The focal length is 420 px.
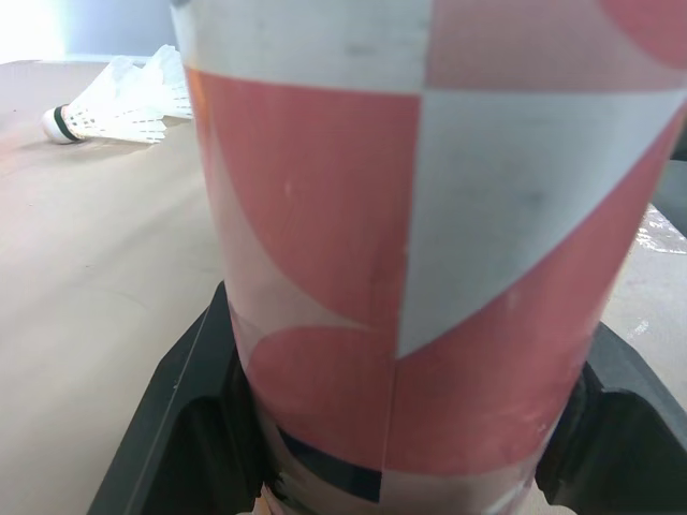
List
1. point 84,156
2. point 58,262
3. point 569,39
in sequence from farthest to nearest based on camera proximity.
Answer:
1. point 84,156
2. point 58,262
3. point 569,39

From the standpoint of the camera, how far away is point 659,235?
182mm

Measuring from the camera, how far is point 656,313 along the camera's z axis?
13.7cm

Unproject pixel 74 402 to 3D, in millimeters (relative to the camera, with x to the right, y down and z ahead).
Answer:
(-67, 37, 104)

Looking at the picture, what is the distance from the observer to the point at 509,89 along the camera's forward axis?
0.040 metres

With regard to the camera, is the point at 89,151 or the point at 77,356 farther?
the point at 89,151

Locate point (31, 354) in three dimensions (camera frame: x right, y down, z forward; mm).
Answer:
(-90, 29, 120)

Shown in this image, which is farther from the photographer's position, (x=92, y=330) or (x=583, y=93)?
(x=92, y=330)

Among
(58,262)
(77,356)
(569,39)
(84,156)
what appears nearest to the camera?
(569,39)

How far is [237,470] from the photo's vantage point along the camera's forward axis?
0.063 m

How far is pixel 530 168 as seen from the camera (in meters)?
0.042

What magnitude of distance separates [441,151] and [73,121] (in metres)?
0.320

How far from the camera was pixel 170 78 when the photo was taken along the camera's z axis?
1.113 feet

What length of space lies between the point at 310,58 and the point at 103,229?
0.179 m

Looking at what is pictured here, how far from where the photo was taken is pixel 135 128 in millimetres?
285

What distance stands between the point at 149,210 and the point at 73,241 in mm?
37

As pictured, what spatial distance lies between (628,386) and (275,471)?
0.055m

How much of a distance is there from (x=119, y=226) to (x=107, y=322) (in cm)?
7.1

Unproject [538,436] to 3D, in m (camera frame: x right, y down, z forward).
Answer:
(0.028, 0.026, 0.059)

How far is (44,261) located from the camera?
0.165 metres

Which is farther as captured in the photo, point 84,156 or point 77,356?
point 84,156

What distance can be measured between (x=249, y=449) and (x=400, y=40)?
5.8 centimetres

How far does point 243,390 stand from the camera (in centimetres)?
6.2
